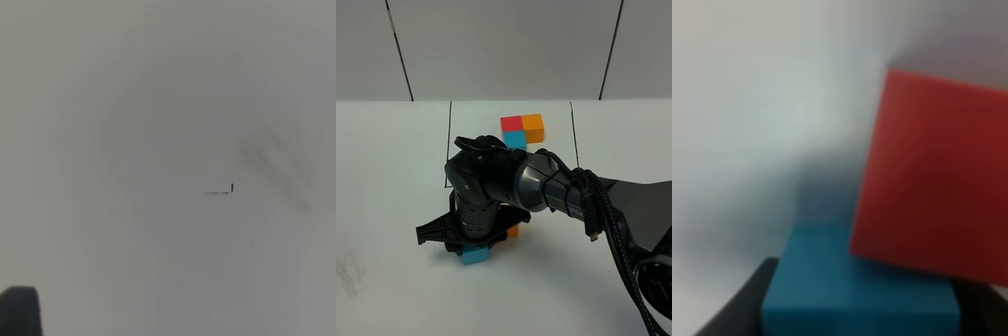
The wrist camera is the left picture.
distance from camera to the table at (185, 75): 44.8cm
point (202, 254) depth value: 36.3cm
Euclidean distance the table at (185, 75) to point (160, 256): 15.3cm
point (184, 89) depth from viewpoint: 44.0cm
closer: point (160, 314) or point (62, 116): point (160, 314)
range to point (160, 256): 36.5cm
